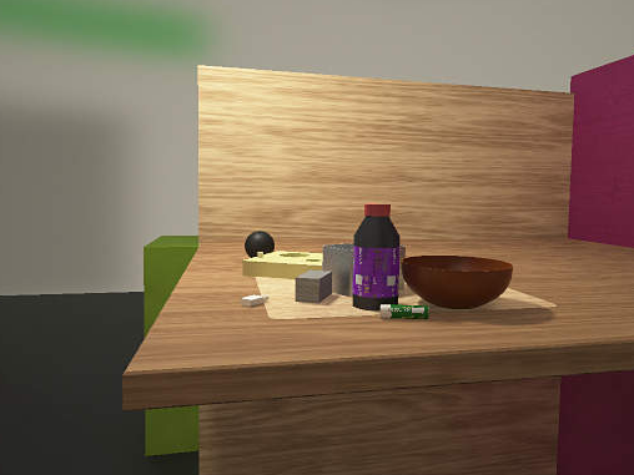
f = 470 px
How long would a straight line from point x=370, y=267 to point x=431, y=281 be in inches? 2.7 in
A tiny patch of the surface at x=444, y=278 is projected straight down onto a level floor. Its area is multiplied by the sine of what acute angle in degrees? 6°
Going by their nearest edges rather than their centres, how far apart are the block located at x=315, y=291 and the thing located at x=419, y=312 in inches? 3.4 in
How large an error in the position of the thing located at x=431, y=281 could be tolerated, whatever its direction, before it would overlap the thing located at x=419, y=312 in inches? 0.9 in
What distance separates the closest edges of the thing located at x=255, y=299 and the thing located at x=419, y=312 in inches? 5.5 in
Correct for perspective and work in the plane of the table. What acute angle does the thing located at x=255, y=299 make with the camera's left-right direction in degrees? 53°
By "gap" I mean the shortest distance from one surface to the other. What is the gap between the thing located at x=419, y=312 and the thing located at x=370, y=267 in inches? 0.9 in
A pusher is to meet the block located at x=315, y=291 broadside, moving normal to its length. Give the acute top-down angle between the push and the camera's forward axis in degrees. 73°
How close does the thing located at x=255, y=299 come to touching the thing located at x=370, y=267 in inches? 3.9 in
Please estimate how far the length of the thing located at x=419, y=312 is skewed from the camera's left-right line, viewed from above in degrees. 2°
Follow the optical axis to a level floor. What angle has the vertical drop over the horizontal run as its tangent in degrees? 5°
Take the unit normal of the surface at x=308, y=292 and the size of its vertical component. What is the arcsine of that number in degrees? 0°
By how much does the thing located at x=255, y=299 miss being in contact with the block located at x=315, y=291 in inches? 1.2 in
